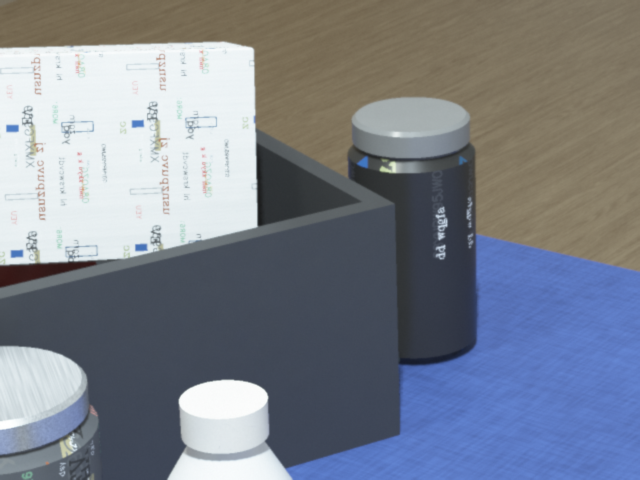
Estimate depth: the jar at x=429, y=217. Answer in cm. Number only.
113.7

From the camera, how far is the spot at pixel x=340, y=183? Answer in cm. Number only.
108.0

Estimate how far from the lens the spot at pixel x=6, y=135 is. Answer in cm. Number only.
104.4

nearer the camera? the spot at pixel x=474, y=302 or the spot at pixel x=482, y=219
spot at pixel x=474, y=302

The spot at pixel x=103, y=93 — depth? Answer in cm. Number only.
105.2

